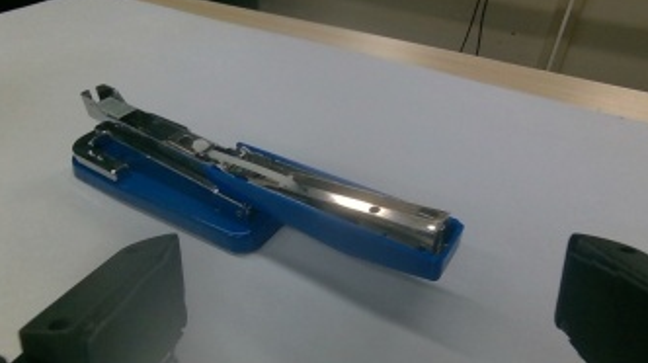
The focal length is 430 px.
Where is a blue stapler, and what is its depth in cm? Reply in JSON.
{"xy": [229, 192], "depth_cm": 19.1}
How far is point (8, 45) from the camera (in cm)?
38.7
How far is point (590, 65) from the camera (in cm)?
121.3
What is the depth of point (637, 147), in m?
0.254
